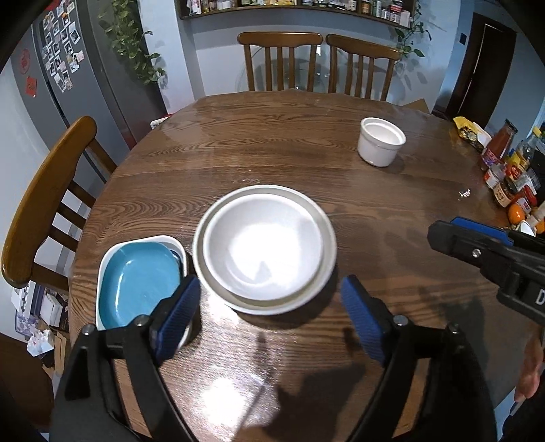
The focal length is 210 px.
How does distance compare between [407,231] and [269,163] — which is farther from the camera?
[269,163]

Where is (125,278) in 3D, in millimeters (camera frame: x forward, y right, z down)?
(219, -197, 75)

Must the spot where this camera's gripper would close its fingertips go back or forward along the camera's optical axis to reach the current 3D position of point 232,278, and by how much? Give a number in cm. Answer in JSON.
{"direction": "forward", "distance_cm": 7.9}

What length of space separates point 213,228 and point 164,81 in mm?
1300

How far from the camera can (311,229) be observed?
8.35 inches

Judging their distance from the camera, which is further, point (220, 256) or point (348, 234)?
point (348, 234)

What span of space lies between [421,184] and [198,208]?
38.7 cm

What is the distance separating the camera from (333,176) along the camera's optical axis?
318 millimetres

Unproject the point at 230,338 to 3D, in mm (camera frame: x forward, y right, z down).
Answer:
(197, -46, 126)

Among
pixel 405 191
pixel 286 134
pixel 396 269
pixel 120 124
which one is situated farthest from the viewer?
pixel 120 124

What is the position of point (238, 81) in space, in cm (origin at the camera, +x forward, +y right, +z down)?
(112.8, -23.2, -92.7)

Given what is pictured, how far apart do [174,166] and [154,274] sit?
0.694 feet

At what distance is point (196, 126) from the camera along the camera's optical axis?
41.5 cm

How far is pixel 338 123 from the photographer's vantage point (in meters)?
0.407

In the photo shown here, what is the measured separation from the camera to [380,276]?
229mm

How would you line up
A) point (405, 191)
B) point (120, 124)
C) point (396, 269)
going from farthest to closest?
point (120, 124), point (405, 191), point (396, 269)

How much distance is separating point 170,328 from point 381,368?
226 millimetres

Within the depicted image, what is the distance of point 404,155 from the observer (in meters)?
0.353

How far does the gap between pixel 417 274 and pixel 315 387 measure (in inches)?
7.52

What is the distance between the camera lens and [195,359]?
0.182 metres

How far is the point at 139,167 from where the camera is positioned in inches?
13.92

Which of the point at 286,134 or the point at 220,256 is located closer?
the point at 220,256

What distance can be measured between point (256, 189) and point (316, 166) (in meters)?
0.144

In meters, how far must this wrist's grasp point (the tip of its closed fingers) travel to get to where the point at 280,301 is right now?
0.052

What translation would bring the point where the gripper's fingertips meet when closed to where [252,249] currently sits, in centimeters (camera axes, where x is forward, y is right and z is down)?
(11.4, -2.5, -0.3)

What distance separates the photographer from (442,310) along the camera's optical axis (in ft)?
0.638

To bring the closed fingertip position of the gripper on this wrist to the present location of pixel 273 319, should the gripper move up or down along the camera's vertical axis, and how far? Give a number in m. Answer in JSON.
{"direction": "down", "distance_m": 0.071}
